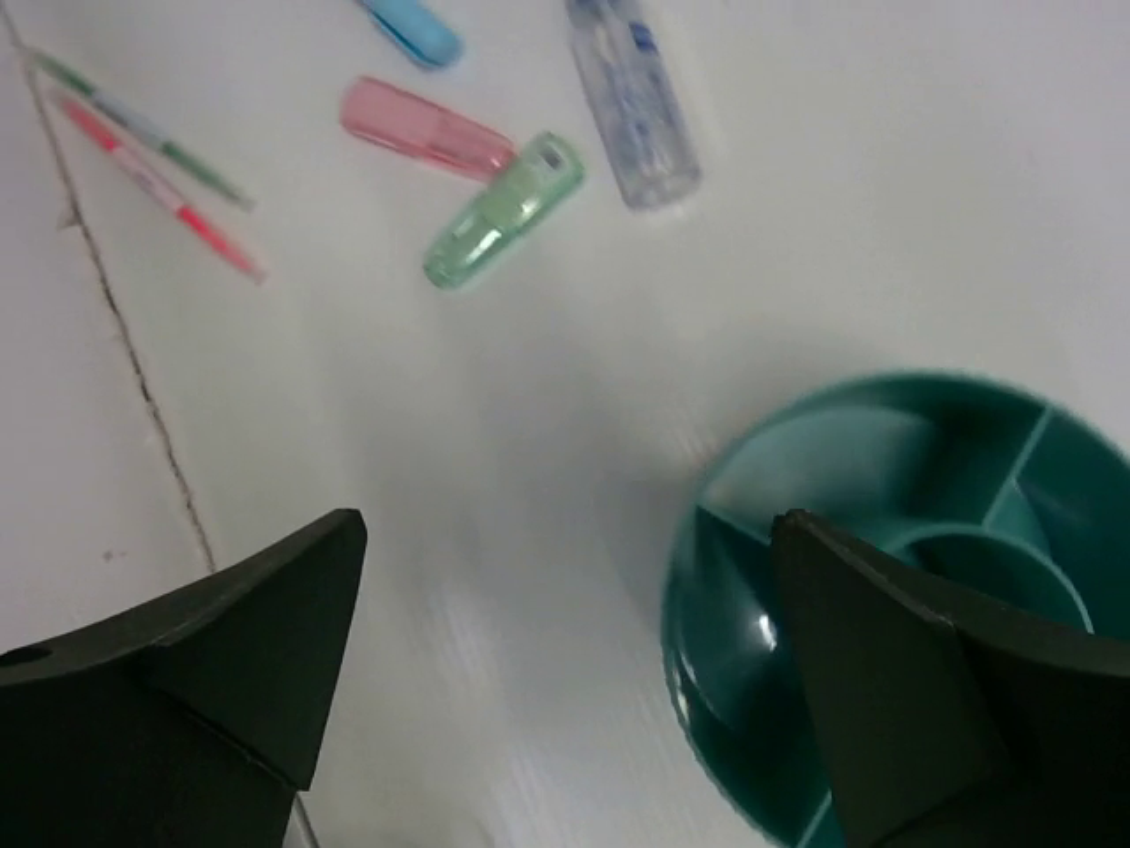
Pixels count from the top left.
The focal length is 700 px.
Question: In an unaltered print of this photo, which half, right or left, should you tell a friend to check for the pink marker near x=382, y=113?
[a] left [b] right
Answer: [a] left

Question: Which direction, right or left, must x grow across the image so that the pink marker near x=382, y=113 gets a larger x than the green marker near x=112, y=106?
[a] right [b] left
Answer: [a] right

